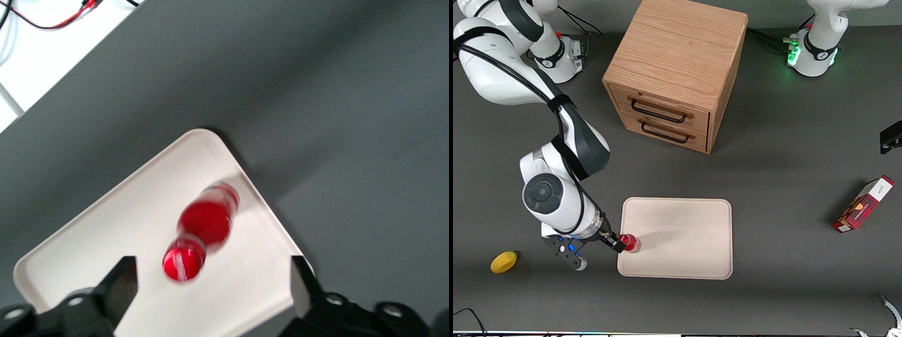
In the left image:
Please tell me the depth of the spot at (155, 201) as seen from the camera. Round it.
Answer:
about 37 centimeters
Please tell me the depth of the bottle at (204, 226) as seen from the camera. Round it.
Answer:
about 23 centimeters
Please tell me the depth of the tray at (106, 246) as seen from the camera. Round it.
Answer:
about 38 centimeters
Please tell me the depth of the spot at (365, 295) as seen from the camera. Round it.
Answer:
about 36 centimeters
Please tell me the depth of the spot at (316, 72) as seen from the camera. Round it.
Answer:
about 34 centimeters
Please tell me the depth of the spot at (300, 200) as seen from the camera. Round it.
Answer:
about 36 centimeters
